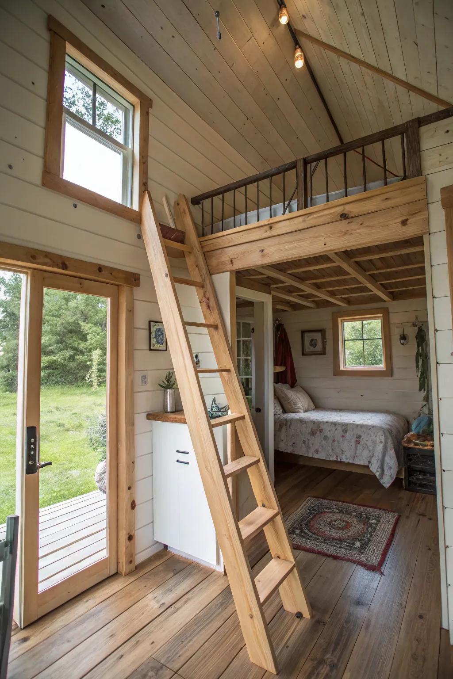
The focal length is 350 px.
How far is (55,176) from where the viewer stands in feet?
7.14

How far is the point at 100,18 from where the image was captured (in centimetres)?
255

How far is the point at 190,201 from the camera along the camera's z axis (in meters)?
3.24

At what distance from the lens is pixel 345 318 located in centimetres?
580

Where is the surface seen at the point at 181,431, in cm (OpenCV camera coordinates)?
(-34, 69, 260)

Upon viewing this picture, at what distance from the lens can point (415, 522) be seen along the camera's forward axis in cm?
324

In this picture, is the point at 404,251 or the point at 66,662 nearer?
the point at 66,662

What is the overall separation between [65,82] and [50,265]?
1.33 metres

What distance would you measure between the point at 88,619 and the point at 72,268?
2.13m

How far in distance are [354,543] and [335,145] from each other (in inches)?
220

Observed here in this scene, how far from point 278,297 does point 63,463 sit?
3.82 metres

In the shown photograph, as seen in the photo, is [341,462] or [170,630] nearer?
[170,630]

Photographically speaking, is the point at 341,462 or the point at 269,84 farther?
the point at 341,462

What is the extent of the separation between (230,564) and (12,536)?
3.91 ft

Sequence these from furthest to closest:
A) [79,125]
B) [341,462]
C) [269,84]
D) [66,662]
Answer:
[341,462]
[269,84]
[79,125]
[66,662]

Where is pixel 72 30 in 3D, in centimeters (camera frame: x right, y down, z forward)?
(-104, -210, 236)

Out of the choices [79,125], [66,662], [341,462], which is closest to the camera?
[66,662]

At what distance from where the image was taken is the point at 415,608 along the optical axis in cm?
211

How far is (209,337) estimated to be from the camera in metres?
3.02

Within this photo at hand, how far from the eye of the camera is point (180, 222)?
305 cm

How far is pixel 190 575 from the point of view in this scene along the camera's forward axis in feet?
8.12

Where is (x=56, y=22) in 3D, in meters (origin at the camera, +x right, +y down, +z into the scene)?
(-1.08, -2.02, 2.21)

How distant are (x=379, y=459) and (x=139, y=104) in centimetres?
433
